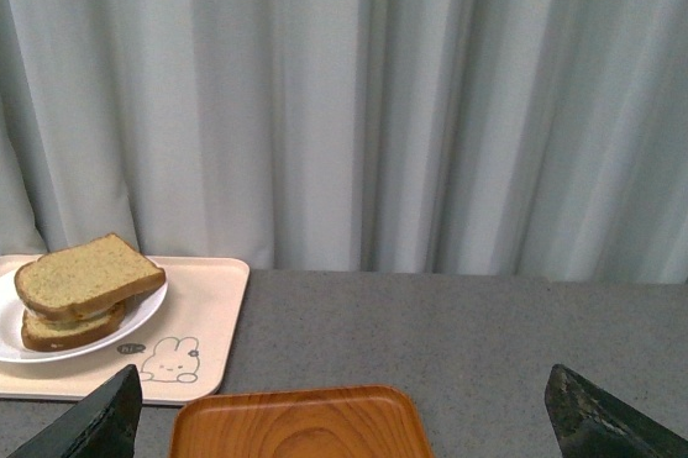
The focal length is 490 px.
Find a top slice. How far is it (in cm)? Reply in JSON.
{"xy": [72, 284], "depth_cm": 52.4}
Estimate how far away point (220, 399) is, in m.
0.47
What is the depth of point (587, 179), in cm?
61.7
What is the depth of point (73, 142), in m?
0.60
